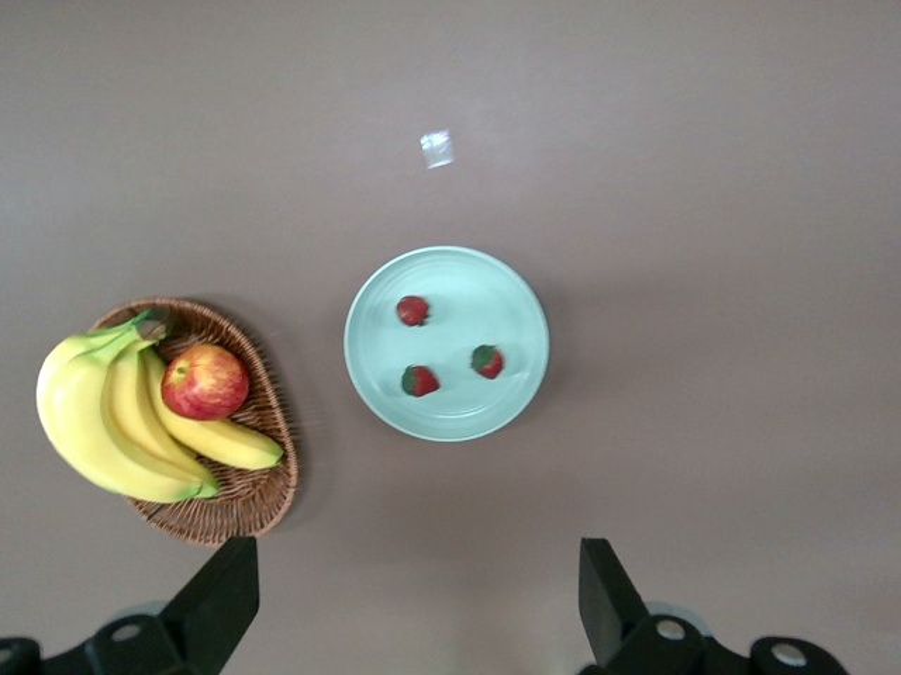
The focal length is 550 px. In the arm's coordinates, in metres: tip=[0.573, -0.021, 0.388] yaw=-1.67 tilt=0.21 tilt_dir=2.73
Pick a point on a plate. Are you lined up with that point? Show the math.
Plate: at (483, 303)
Going straight down, the gripper lands at: (468, 294)
Offset right in the image: about 0.015 m
Offset up in the image: about -0.009 m
Image right, in the arm's axes = (cos(yaw), sin(yaw)) = (cos(-1.67), sin(-1.67)) = (-0.099, -0.995)
Image up, in the arm's axes = (-sin(yaw), cos(yaw)) = (0.995, -0.099)
Move = offset right * image right + offset up * image up = 0.015 * (-0.099, -0.995) + (-0.009) * (0.995, -0.099) = (-0.010, -0.014) m
Target = tip + move = (0.573, -0.021) + (-0.010, -0.014) = (0.563, -0.035) m
Distance to move = sqrt((-0.010)^2 + (-0.014)^2) = 0.017 m
Lined up (within 0.02 m)? 0.017 < 0.02, so yes
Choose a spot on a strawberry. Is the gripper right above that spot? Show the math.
Strawberry: at (417, 383)
Going straight down, the gripper lands at: (468, 294)
Offset right in the image: about -0.051 m
Offset up in the image: about -0.081 m
Image right, in the arm's axes = (cos(yaw), sin(yaw)) = (cos(-1.67), sin(-1.67)) = (-0.099, -0.995)
Image up, in the arm's axes = (-sin(yaw), cos(yaw)) = (0.995, -0.099)
Move = offset right * image right + offset up * image up = -0.051 * (-0.099, -0.995) + (-0.081) * (0.995, -0.099) = (-0.076, 0.059) m
Target = tip + move = (0.573, -0.021) + (-0.076, 0.059) = (0.497, 0.038) m
Distance to move = sqrt((-0.076)^2 + 0.059^2) = 0.096 m
Lined up (within 0.02 m)? 0.096 >= 0.02, so no
